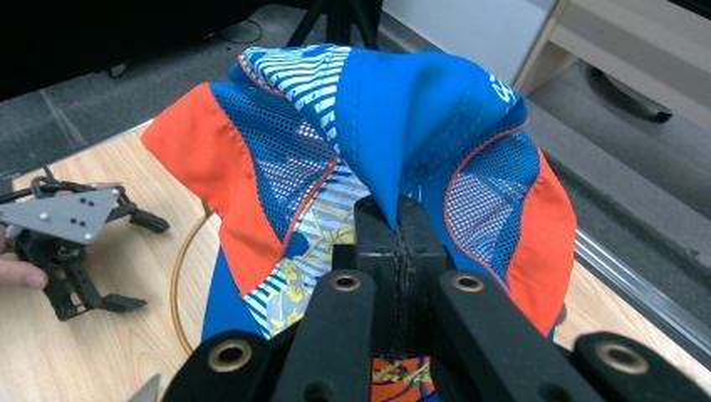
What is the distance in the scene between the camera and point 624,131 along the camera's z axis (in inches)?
58.90

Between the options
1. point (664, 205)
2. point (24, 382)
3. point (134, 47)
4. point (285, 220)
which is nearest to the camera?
point (285, 220)

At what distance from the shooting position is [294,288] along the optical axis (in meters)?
0.124

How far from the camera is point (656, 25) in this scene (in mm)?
1029

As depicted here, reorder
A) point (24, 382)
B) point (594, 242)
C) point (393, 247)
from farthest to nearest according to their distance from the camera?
1. point (594, 242)
2. point (24, 382)
3. point (393, 247)

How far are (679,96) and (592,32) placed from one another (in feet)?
1.033

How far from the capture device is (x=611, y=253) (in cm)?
115.4

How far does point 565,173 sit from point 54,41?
184.4 centimetres

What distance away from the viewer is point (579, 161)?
1.384m

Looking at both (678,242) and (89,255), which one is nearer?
(89,255)

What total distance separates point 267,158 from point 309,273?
46 millimetres

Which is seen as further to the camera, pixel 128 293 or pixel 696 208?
pixel 696 208

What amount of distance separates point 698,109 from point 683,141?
57.0 cm

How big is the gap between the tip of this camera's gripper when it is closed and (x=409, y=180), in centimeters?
2.3

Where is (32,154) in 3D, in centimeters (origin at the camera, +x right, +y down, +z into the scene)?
(-109.4, -15.5, 122.9)

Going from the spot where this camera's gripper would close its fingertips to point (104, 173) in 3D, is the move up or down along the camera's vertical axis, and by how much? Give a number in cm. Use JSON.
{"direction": "up", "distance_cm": 4.4}

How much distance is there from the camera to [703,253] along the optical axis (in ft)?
3.908

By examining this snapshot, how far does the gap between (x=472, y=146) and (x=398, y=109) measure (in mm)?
41

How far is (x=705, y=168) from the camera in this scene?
1412 mm

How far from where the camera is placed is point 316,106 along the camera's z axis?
10.0 centimetres

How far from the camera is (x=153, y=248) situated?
438mm

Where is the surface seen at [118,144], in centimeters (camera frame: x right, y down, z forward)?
(-34.1, -8.0, 52.1)

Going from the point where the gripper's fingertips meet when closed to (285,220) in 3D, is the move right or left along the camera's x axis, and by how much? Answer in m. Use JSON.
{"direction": "left", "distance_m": 0.034}

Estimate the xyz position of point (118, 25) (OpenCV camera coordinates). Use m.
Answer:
(-0.857, -0.633, 1.309)

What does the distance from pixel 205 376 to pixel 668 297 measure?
4.629ft

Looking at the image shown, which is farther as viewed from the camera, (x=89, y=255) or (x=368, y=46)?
(x=368, y=46)

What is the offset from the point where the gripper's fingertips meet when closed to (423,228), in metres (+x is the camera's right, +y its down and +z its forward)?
(0.008, 0.000, -0.023)
